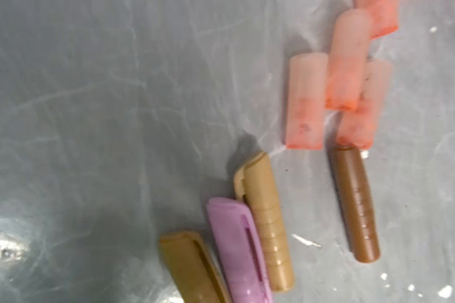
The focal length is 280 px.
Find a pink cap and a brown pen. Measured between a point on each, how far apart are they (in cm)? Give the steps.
Pink cap: pixel (232, 224), depth ≈ 11.4 cm
Brown pen: pixel (347, 162), depth ≈ 13.0 cm
Gap across the image ≈ 5.9 cm
Depth gap = 13.0 - 11.4 = 1.6 cm
Total distance = sqrt(gap across the image^2 + depth gap^2) = sqrt(5.9^2 + 1.6^2) = 6.1 cm
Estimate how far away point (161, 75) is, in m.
0.104
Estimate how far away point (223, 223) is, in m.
0.115
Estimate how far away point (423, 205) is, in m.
0.167
